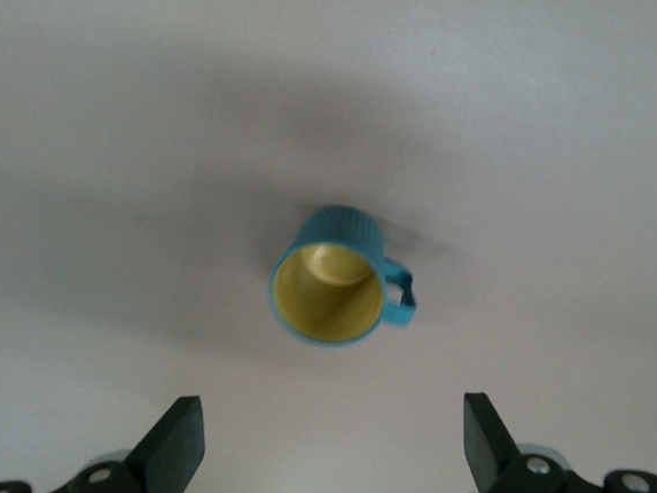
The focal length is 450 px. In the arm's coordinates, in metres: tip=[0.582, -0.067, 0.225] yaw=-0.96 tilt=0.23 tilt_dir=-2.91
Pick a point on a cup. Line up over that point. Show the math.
Cup: at (328, 287)
Where the gripper would land: (365, 247)
Error right in the image ≈ -0.037 m
Error up in the image ≈ -0.060 m
Image right, in the arm's axes = (cos(yaw), sin(yaw)) = (cos(-0.96), sin(-0.96)) = (0.574, -0.819)
Image up, in the arm's axes = (-sin(yaw), cos(yaw)) = (0.819, 0.574)
Move = error right · image right + error up · image up = -0.037 · (0.574, -0.819) + (-0.060) · (0.819, 0.574) = (-0.070, -0.004) m
Target = tip + move = (0.582, -0.067) + (-0.070, -0.004) = (0.512, -0.071) m
Distance to move = √((-0.070)² + (-0.004)²) = 0.070 m
Lined up before the move (within 0.02 m)? 0.070 ≥ 0.02, so no
